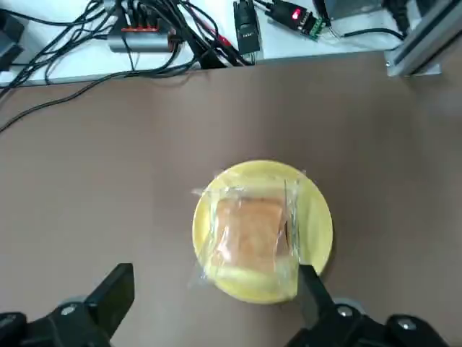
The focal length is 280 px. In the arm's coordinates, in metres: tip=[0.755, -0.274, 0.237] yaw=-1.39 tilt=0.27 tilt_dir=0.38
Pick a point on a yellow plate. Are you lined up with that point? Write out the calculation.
Yellow plate: pixel (323, 217)
Spot straight below the gripper: (235, 242)
Offset right in the image ≈ 0.113 m
Offset up in the image ≈ 0.028 m
Image right, in the arm's axes = (cos(yaw), sin(yaw)) = (cos(-1.39), sin(-1.39)) = (0.180, -0.984)
Image up, in the arm's axes = (-sin(yaw), cos(yaw)) = (0.984, 0.180)
Move = offset right × image right + offset up × image up = 0.113 × (0.180, -0.984) + 0.028 × (0.984, 0.180) = (0.048, -0.106) m
Goal = tip + move = (0.755, -0.274) + (0.048, -0.106) = (0.803, -0.380) m
Distance to move = √(0.048² + (-0.106)²) = 0.116 m
Lined up (within 0.02 m)? 0.116 ≥ 0.02, so no
